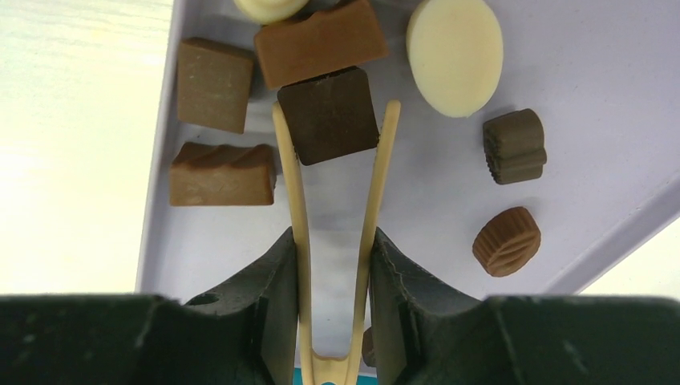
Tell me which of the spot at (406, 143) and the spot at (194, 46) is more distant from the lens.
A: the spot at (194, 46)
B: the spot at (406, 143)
B

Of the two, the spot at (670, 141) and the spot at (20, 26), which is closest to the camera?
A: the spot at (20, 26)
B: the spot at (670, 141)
A

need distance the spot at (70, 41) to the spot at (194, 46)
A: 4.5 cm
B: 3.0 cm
A

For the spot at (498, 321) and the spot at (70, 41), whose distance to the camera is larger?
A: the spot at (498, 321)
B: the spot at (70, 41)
B

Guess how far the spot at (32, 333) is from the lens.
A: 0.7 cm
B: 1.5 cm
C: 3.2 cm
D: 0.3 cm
C

